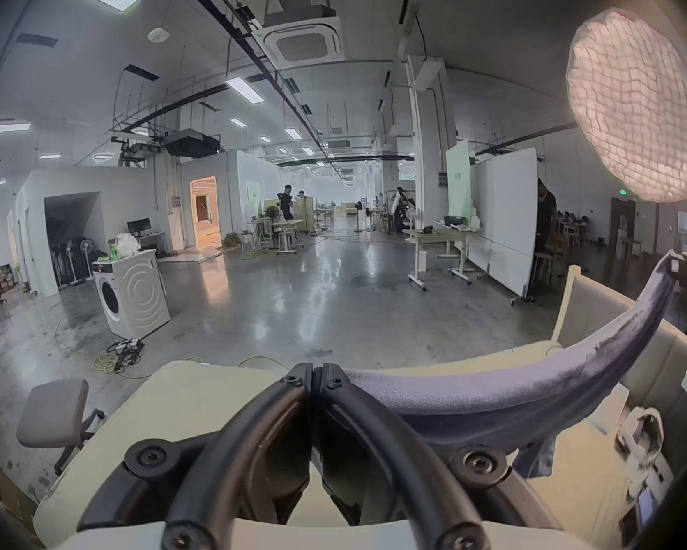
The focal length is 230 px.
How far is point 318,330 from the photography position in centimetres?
213.4

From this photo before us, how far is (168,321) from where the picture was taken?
84.09 inches

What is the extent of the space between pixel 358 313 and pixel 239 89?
4.22 metres

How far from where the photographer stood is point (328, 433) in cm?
8.0

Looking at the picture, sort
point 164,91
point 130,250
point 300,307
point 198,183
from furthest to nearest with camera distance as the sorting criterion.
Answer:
point 198,183, point 164,91, point 300,307, point 130,250

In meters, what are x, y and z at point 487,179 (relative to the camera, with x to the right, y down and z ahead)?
(2.246, -1.432, 2.961)

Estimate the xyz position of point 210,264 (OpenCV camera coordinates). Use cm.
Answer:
(-298.2, -21.5, 466.4)

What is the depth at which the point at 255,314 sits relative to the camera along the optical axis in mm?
2443

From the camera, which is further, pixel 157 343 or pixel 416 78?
pixel 416 78

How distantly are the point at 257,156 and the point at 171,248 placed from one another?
4036mm

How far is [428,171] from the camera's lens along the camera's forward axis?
5142mm

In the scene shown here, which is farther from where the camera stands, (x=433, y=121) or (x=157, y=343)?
(x=433, y=121)

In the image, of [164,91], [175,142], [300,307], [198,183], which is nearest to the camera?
[300,307]

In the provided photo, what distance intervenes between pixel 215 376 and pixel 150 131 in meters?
7.27

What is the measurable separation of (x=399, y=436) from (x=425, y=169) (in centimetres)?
606.5

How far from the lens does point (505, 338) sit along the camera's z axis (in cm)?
171.9

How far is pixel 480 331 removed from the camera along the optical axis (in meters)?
1.89

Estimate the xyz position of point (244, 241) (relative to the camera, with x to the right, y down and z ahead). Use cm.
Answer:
(-271.6, -91.5, 599.3)

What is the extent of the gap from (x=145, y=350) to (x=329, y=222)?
5.82 meters

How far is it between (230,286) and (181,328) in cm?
137.4

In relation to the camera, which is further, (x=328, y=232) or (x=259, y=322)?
(x=328, y=232)

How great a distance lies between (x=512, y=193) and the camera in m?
2.36

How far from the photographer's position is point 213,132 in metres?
5.34
